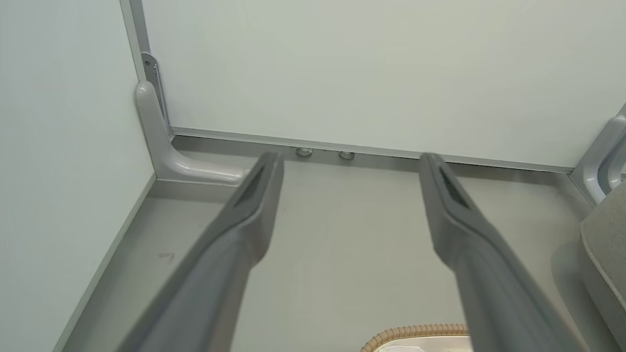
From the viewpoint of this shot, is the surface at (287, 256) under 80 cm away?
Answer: yes
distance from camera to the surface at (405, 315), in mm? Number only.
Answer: 554
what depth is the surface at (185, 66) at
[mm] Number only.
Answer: 613
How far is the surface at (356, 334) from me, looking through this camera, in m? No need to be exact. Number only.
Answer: 0.53
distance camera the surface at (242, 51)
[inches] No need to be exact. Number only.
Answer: 23
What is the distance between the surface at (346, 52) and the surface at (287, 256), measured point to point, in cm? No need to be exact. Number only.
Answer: 38
